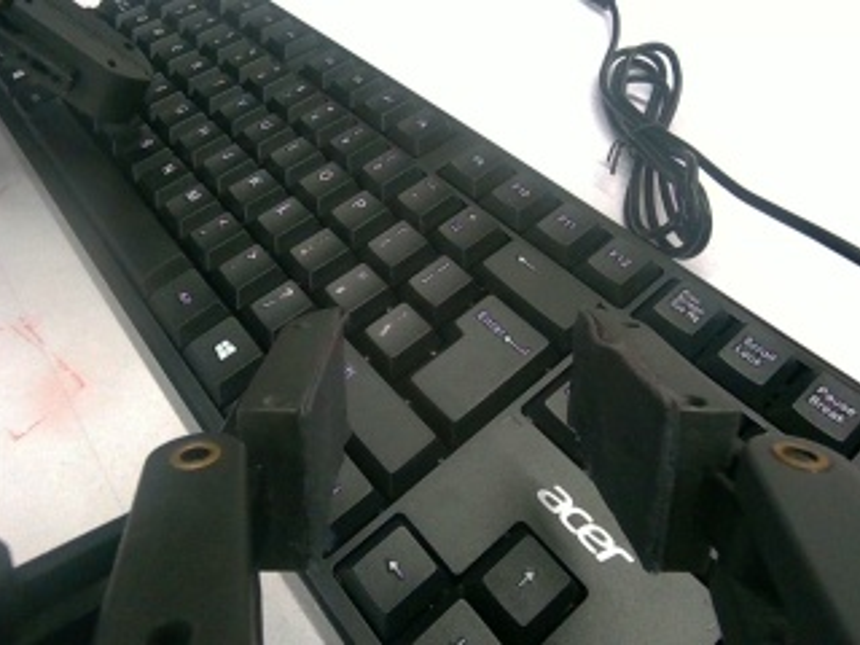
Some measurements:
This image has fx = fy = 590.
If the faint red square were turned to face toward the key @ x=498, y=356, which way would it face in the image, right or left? Right.
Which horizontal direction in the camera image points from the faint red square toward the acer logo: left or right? Right.
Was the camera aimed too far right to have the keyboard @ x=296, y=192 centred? Yes.
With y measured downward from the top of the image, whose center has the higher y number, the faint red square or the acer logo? The acer logo.
